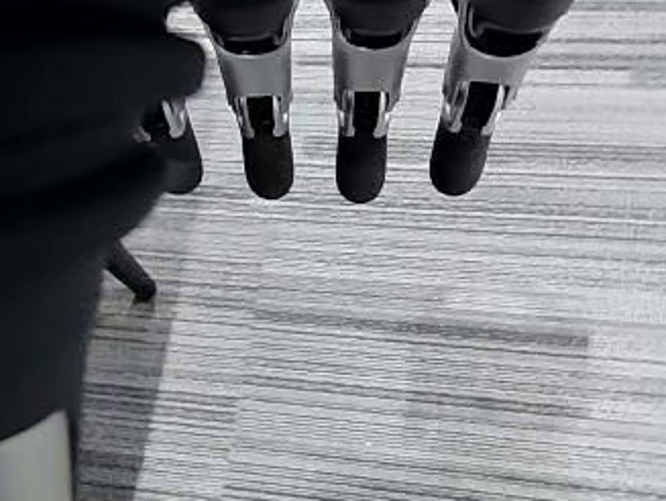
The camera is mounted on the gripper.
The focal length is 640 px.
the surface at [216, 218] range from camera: 0.708 m
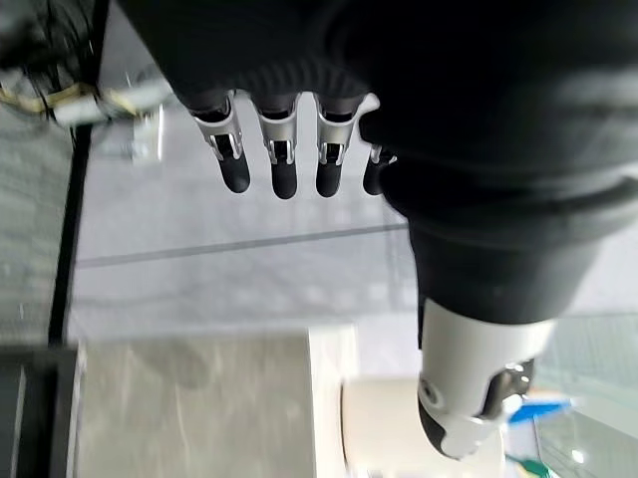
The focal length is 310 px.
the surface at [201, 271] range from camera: 0.716 m
